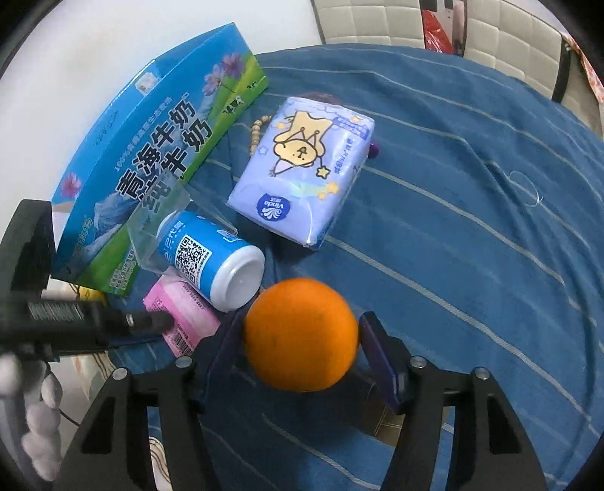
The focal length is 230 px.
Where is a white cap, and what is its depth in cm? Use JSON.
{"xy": [238, 280], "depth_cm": 14.5}
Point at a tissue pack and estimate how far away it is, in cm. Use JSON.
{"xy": [292, 188], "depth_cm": 13.4}
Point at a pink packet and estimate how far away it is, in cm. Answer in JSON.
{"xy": [193, 316], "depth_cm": 15.3}
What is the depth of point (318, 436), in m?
0.121
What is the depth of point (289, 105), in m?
0.138
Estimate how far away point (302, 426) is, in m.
0.126
